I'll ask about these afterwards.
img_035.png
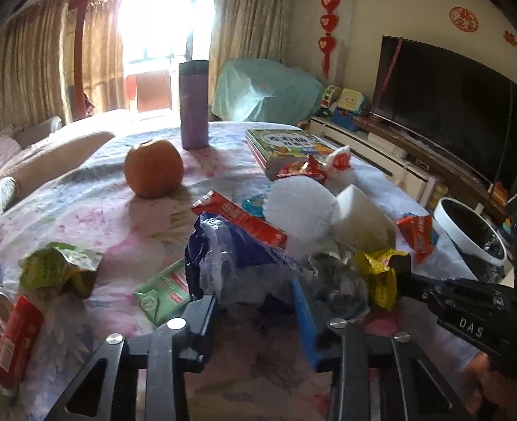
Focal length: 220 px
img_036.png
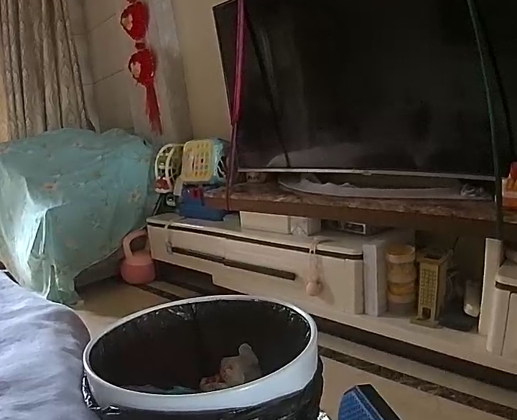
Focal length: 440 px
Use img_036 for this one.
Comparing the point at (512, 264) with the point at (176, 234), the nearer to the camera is the point at (512, 264).
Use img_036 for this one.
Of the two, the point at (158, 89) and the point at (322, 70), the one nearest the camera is the point at (322, 70).
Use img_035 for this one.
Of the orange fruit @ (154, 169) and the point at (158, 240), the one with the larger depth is the orange fruit @ (154, 169).
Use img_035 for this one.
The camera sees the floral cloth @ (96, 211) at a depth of 9.1 inches.
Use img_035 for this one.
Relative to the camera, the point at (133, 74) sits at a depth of 94.7 inches.
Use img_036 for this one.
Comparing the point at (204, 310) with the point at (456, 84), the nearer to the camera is the point at (204, 310).
